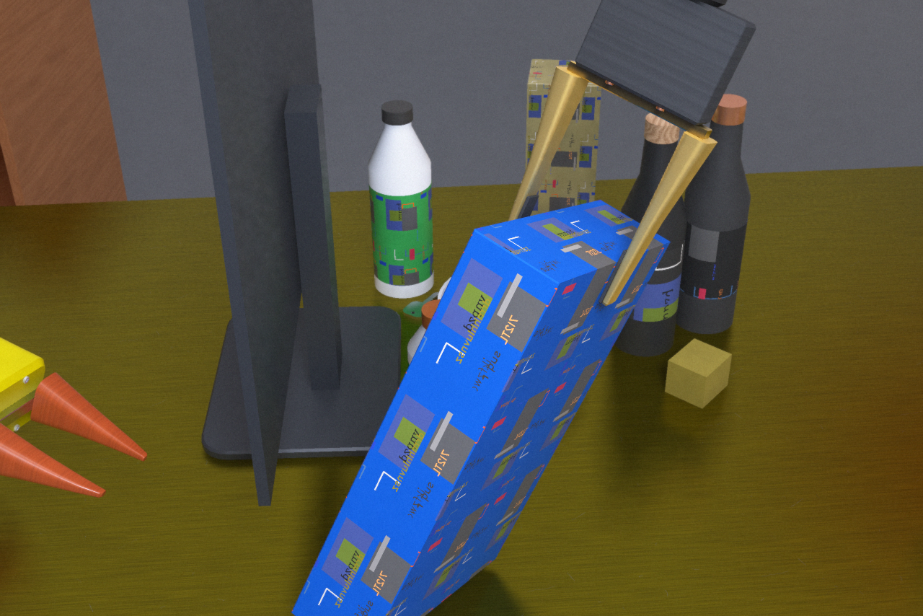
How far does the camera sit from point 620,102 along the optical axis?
11.141 ft

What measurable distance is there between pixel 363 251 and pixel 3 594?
54.5cm

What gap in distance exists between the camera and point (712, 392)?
105.0 centimetres

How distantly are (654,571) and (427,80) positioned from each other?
281.8cm

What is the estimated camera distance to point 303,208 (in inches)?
37.51

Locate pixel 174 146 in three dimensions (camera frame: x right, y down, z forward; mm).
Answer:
(-778, -439, 3180)

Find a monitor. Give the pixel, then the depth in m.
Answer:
(282,252), 0.885 m

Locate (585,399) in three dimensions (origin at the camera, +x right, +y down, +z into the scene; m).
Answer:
(0.112, 0.082, 1.057)

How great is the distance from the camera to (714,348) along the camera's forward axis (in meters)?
1.062

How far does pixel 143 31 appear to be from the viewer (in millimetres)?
3915

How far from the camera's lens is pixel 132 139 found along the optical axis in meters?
3.216

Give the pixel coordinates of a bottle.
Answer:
(715,226)

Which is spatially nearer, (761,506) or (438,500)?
(438,500)

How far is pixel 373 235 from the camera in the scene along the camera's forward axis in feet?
3.865

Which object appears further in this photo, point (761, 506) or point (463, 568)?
point (761, 506)

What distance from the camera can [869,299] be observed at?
1.190m

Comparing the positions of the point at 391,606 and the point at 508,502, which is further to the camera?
the point at 508,502

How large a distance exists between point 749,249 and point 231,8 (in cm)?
75.0

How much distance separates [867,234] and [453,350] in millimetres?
801
